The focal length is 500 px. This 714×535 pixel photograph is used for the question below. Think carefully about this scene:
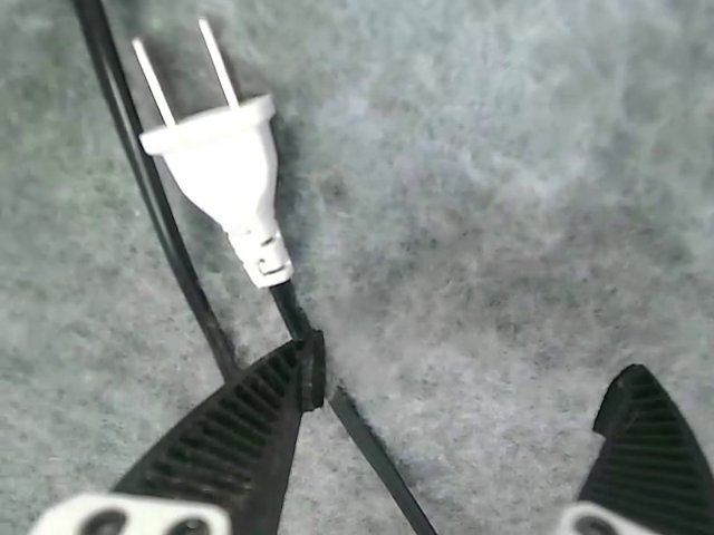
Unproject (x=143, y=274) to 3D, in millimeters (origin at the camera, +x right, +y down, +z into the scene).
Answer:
(-53, 2, 118)

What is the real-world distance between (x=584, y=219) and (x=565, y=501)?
0.311 ft

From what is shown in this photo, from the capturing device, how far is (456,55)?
0.092 m

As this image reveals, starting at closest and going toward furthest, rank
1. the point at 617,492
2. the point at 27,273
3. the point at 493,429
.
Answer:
the point at 617,492 → the point at 27,273 → the point at 493,429

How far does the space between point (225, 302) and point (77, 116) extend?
0.050 m

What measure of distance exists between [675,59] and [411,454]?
0.379 feet

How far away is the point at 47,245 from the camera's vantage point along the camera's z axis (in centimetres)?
11.5

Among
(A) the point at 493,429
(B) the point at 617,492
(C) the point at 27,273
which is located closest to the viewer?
(B) the point at 617,492

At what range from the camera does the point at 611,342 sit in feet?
0.405

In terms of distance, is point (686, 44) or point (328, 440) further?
point (328, 440)

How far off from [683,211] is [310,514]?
137mm

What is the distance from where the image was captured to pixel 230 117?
0.089 m

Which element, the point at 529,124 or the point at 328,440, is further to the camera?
the point at 328,440

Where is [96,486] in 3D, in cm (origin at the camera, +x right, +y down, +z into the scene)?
(-8.6, 6.9, 15.9)

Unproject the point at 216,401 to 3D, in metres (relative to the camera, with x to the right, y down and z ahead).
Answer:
(-0.029, 0.026, 0.097)

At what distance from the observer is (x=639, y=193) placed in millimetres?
104

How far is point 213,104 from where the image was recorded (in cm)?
9.8

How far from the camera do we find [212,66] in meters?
0.095

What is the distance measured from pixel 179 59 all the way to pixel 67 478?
136 mm

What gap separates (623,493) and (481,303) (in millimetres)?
49

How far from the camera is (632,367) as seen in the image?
0.119 meters

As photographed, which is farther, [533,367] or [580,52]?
[533,367]

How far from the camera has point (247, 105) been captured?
0.090 m
